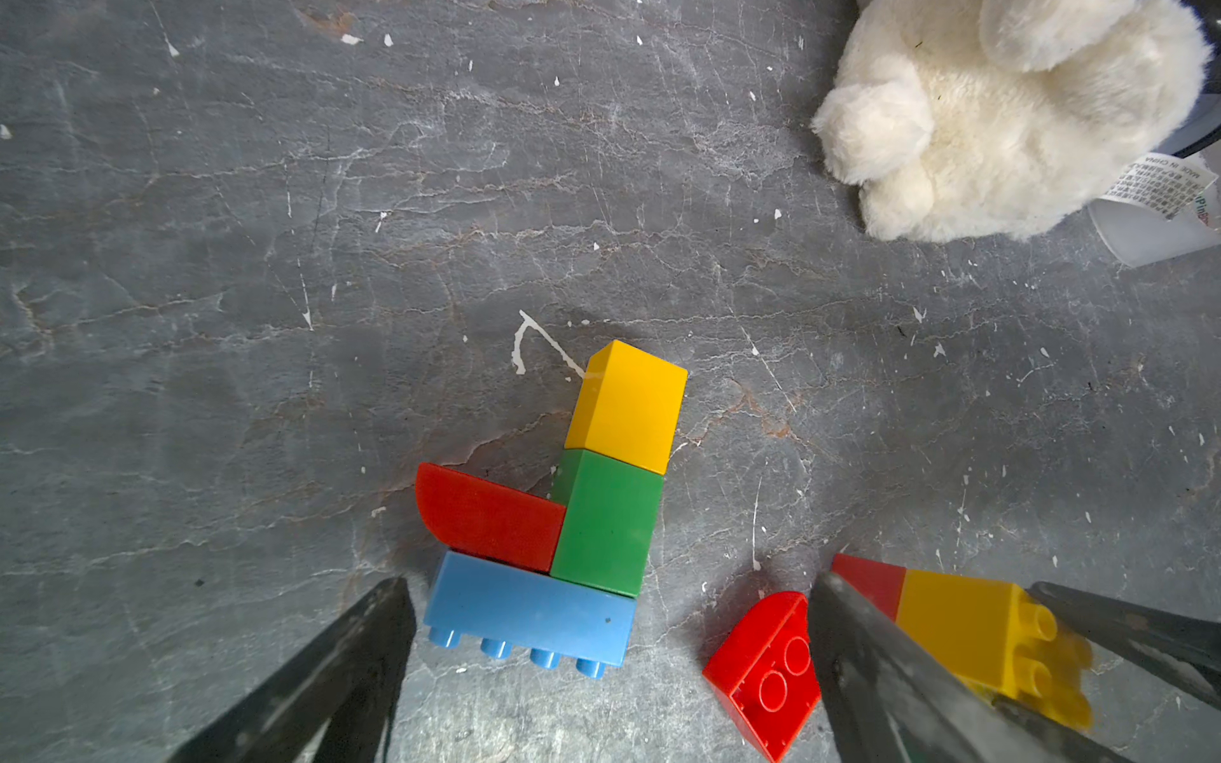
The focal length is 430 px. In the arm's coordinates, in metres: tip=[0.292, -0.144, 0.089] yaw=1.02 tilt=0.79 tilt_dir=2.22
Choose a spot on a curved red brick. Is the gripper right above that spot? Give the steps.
Curved red brick: pixel (488, 519)
Spot straight below the gripper: (561, 569)
Error right in the image ≈ -0.024 m
Error up in the image ≈ 0.014 m
Image right, in the arm's axes = (cos(yaw), sin(yaw)) = (cos(1.02), sin(1.02)) = (0.523, 0.852)
Image up, in the arm's axes = (-sin(yaw), cos(yaw)) = (-0.852, 0.523)
Move = error right * image right + error up * image up = -0.024 * (0.523, 0.852) + 0.014 * (-0.852, 0.523) = (-0.024, -0.013) m
Goal = tip + move = (0.292, -0.144) + (-0.024, -0.013) = (0.268, -0.157) m
Distance to move = sqrt((-0.024)^2 + (-0.013)^2) = 0.027 m
Lined up (within 0.02 m)? 0.027 >= 0.02, so no
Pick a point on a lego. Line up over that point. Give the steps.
Lego: pixel (594, 503)
Spot straight below the gripper: (561, 569)
Error right in the image ≈ 0.010 m
Error up in the image ≈ 0.019 m
Image right, in the arm's axes = (cos(yaw), sin(yaw)) = (cos(1.02), sin(1.02)) = (0.523, 0.852)
Image up, in the arm's axes = (-sin(yaw), cos(yaw)) = (-0.852, 0.523)
Move = error right * image right + error up * image up = 0.010 * (0.523, 0.852) + 0.019 * (-0.852, 0.523) = (-0.011, 0.018) m
Goal = tip + move = (0.292, -0.144) + (-0.011, 0.018) = (0.281, -0.126) m
Distance to move = sqrt((-0.011)^2 + 0.018^2) = 0.021 m
Already lined up (within 0.02 m)? 0.021 >= 0.02, so no
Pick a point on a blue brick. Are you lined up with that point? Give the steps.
Blue brick: pixel (528, 611)
Spot straight below the gripper: (561, 569)
Error right in the image ≈ -0.010 m
Error up in the image ≈ -0.011 m
Image right, in the arm's axes = (cos(yaw), sin(yaw)) = (cos(1.02), sin(1.02)) = (0.523, 0.852)
Image up, in the arm's axes = (-sin(yaw), cos(yaw)) = (-0.852, 0.523)
Move = error right * image right + error up * image up = -0.010 * (0.523, 0.852) + (-0.011) * (-0.852, 0.523) = (0.004, -0.014) m
Goal = tip + move = (0.292, -0.144) + (0.004, -0.014) = (0.296, -0.158) m
Distance to move = sqrt(0.004^2 + (-0.014)^2) = 0.015 m
Lined up (within 0.02 m)? 0.015 < 0.02, so yes
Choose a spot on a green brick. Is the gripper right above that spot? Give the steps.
Green brick: pixel (603, 547)
Spot straight below the gripper: (561, 569)
Error right in the image ≈ 0.013 m
Error up in the image ≈ 0.005 m
Image right, in the arm's axes = (cos(yaw), sin(yaw)) = (cos(1.02), sin(1.02)) = (0.523, 0.852)
Image up, in the arm's axes = (-sin(yaw), cos(yaw)) = (-0.852, 0.523)
Move = error right * image right + error up * image up = 0.013 * (0.523, 0.852) + 0.005 * (-0.852, 0.523) = (0.003, 0.014) m
Goal = tip + move = (0.292, -0.144) + (0.003, 0.014) = (0.295, -0.130) m
Distance to move = sqrt(0.003^2 + 0.014^2) = 0.014 m
Lined up (within 0.02 m)? 0.014 < 0.02, so yes
